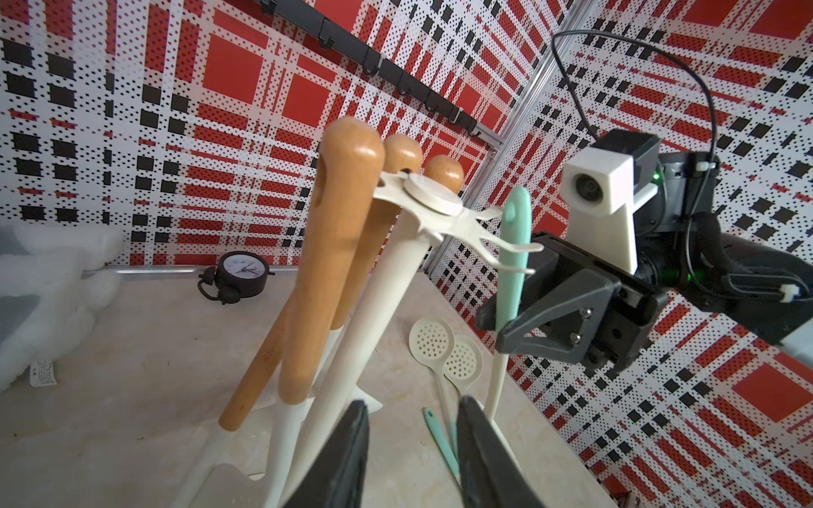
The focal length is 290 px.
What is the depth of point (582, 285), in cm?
19.2
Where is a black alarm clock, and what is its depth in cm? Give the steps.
Pixel: (238, 276)
Edge pixels: (219, 260), (249, 296)
Apparent span = √((249 − 219)² + (296 − 260)²) = 47 px
True span ≈ 8.3 cm
Distance = focal length × true span ÷ apparent span = 290 × 8.3 ÷ 47 = 51.2 cm
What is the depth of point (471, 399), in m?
0.091
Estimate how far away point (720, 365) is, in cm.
54.6
